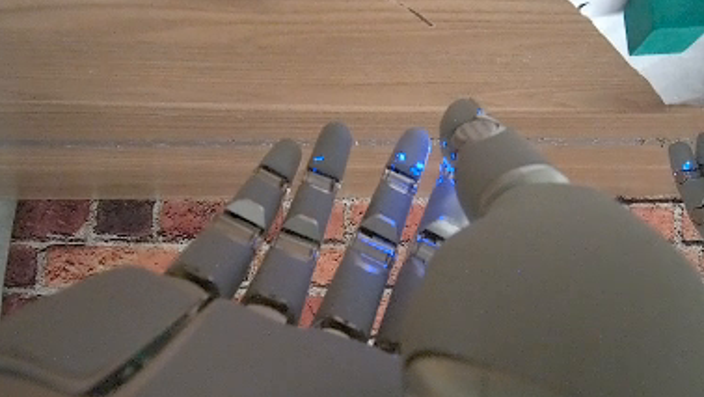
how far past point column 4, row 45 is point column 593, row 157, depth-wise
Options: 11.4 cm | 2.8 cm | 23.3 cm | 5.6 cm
23.3 cm
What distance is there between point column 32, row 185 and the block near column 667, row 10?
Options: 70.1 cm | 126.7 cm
70.1 cm
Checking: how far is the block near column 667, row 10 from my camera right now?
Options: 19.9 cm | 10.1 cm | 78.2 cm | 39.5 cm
19.9 cm
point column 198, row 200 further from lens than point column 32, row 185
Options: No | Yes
Yes
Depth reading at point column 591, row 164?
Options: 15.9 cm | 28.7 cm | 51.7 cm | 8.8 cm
51.7 cm
